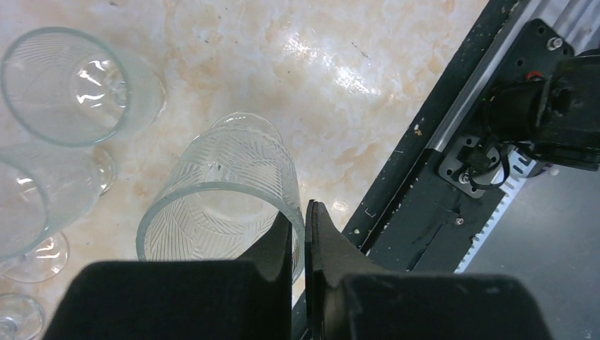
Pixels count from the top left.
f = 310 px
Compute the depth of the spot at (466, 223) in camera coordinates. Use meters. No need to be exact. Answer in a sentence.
I'd estimate 0.37m.
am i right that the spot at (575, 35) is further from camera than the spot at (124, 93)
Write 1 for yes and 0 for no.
1
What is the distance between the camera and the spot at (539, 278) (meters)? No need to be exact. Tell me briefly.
0.41m.
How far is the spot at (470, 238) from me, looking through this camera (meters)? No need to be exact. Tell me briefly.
About 0.37m.
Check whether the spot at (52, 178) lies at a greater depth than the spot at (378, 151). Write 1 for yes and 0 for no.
0
